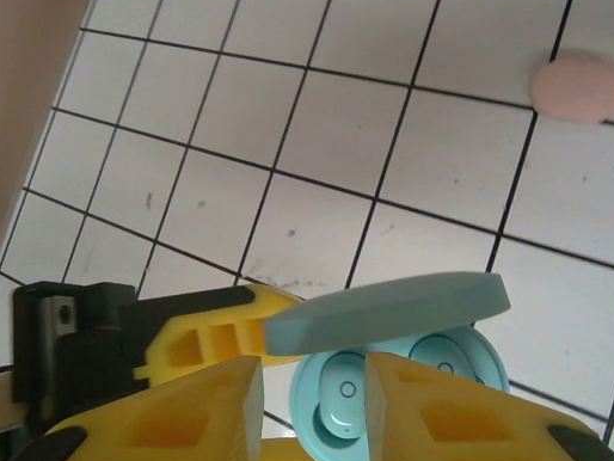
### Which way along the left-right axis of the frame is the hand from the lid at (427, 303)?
left

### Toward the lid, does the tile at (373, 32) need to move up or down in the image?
down

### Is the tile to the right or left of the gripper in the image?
right

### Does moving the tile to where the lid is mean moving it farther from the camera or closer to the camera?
closer

